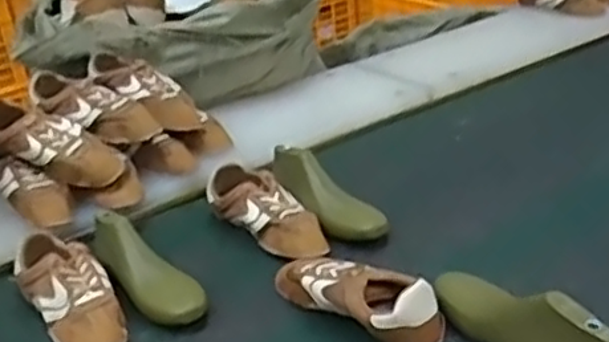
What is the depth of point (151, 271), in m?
1.013
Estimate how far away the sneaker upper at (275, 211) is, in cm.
115.5
